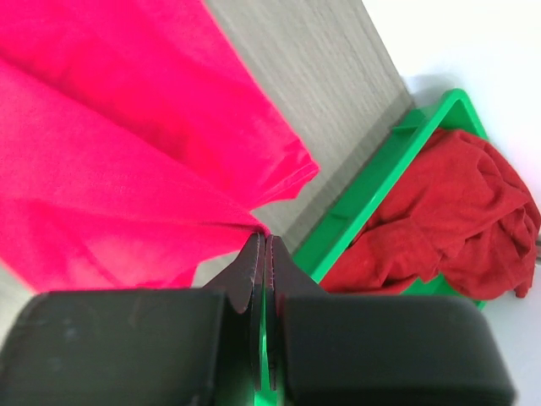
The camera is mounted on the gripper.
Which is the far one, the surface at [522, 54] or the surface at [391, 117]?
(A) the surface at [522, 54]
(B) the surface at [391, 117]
(B)
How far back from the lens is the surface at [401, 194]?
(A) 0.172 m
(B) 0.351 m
(B)
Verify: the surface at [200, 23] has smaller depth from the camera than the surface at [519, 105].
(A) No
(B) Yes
(B)
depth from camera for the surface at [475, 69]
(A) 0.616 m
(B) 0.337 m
(B)
